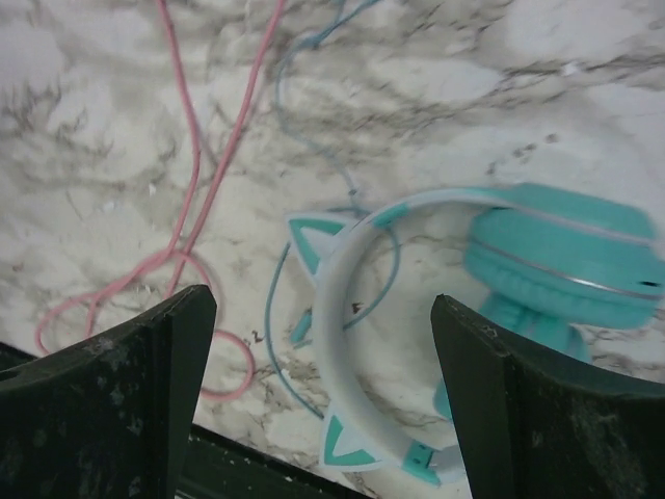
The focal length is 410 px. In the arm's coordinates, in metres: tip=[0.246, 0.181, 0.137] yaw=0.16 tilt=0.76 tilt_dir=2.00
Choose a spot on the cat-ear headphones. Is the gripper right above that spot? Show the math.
Cat-ear headphones: pixel (562, 257)
Where the gripper would land: (373, 254)
Gap right in the image ≈ 0.094 m
Gap up in the image ≈ 0.012 m
Image right, in the arm's axes = (cos(yaw), sin(yaw)) = (cos(0.16), sin(0.16)) = (0.987, 0.159)
Image up, in the arm's axes = (-sin(yaw), cos(yaw)) = (-0.159, 0.987)
Move = gap right × image right + gap up × image up = 0.094 × (0.987, 0.159) + 0.012 × (-0.159, 0.987) = (0.091, 0.027) m
New position = tip + move = (0.246, 0.181) + (0.091, 0.027) = (0.337, 0.208) m
Distance to move = √(0.091² + 0.027²) = 0.095 m
Lined up (within 0.02 m)? 0.095 ≥ 0.02, so no
